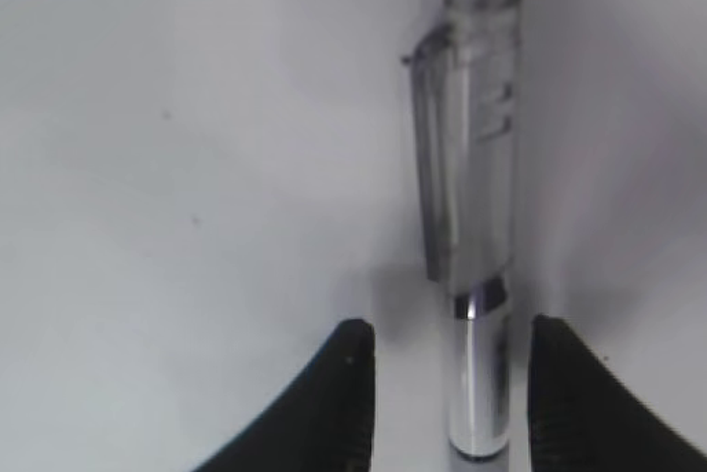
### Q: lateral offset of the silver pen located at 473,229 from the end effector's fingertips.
Just about 3 mm right.

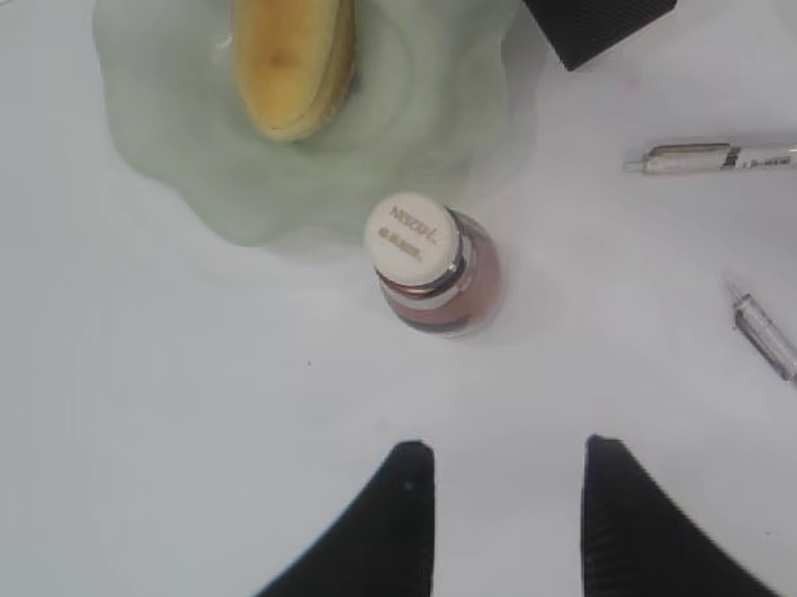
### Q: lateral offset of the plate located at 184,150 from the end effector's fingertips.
Just about 167 mm left.

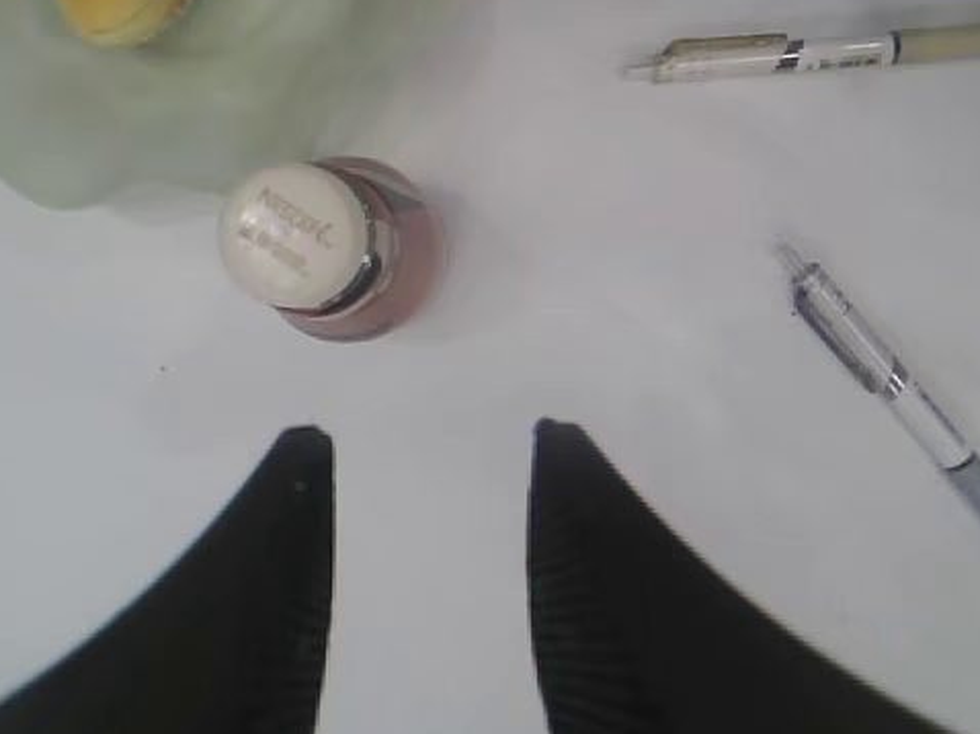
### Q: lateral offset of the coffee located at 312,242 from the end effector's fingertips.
Just about 24 mm left.

